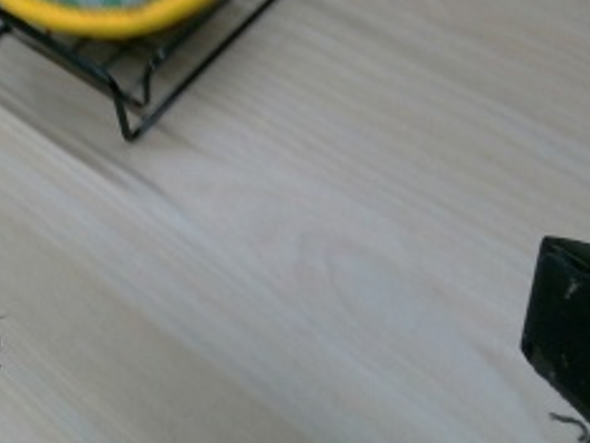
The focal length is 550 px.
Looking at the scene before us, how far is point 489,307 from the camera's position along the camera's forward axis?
241 millimetres

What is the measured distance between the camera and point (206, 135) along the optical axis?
26.5 centimetres

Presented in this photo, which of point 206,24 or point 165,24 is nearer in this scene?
point 165,24

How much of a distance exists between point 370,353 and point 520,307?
66 millimetres

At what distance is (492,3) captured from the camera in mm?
329

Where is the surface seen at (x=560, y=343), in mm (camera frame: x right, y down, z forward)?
(38, 18, 87)

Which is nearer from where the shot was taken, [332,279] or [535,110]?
[332,279]

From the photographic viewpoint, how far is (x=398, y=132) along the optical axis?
0.914ft

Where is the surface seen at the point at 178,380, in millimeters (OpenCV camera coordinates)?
(-45, 62, 210)

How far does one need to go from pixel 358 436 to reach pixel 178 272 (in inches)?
3.75

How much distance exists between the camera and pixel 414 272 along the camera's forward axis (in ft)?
0.802

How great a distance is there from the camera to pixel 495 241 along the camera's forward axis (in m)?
0.256

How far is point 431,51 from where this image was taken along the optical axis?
30.7cm

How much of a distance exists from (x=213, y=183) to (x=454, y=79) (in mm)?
139

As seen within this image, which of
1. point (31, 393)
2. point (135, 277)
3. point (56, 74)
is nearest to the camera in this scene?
point (31, 393)

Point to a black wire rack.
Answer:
[143, 72]

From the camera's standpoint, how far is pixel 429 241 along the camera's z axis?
9.93 inches

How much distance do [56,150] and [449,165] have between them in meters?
0.187
